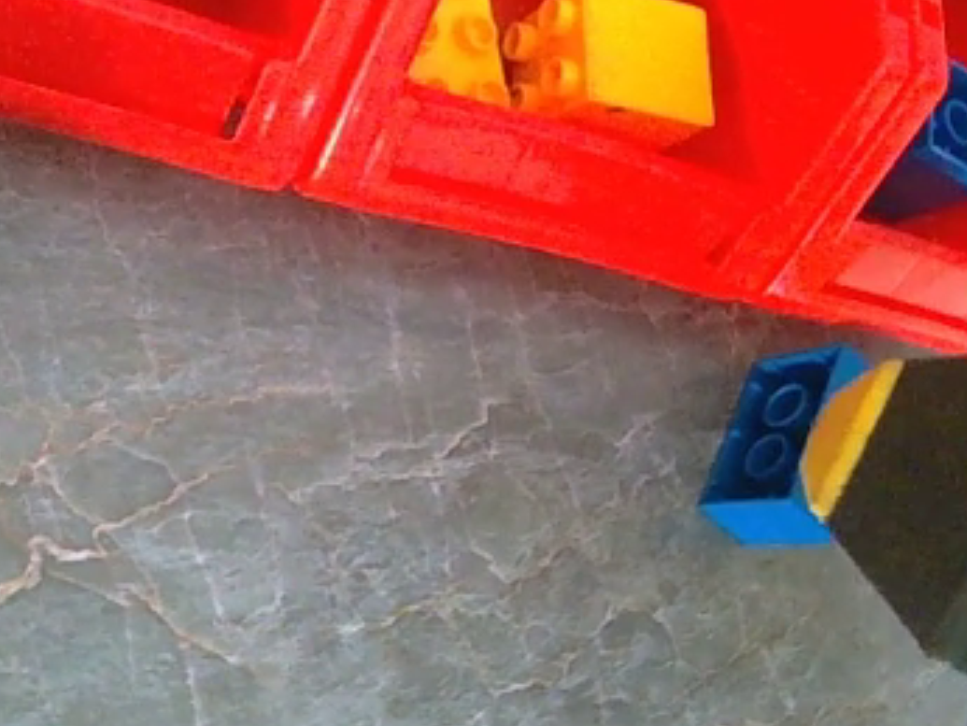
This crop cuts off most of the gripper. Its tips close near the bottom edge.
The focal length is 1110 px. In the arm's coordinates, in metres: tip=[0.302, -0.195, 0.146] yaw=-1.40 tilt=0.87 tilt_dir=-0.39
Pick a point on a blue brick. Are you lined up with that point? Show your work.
Blue brick: pixel (752, 497)
Where the gripper would land if lowered vertically: (53, 650)
Offset right in the image ≈ 0.167 m
Offset up in the image ≈ 0.032 m
Image right, in the arm's axes = (cos(yaw), sin(yaw)) = (cos(-1.40), sin(-1.40)) = (0.170, -0.985)
Image up, in the arm's axes = (-sin(yaw), cos(yaw)) = (0.985, 0.170)
Move = offset right × image right + offset up × image up = 0.167 × (0.170, -0.985) + 0.032 × (0.985, 0.170) = (0.060, -0.159) m
New position = tip + move = (0.302, -0.195) + (0.060, -0.159) = (0.362, -0.354) m
Distance to move = √(0.060² + (-0.159)²) = 0.170 m
Lined up (within 0.02 m)? 0.170 ≥ 0.02, so no
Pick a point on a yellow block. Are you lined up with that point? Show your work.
Yellow block: pixel (609, 57)
Where the gripper would land if lowered vertically: (53, 650)
Offset right in the image ≈ 0.109 m
Offset up in the image ≈ 0.130 m
Image right, in the arm's axes = (cos(yaw), sin(yaw)) = (cos(-1.40), sin(-1.40)) = (0.170, -0.985)
Image up, in the arm's axes = (-sin(yaw), cos(yaw)) = (0.985, 0.170)
Move = offset right × image right + offset up × image up = 0.109 × (0.170, -0.985) + 0.130 × (0.985, 0.170) = (0.147, -0.085) m
New position = tip + move = (0.302, -0.195) + (0.147, -0.085) = (0.449, -0.280) m
Distance to move = √(0.147² + (-0.085)²) = 0.170 m
Lined up (within 0.02 m)? 0.170 ≥ 0.02, so no
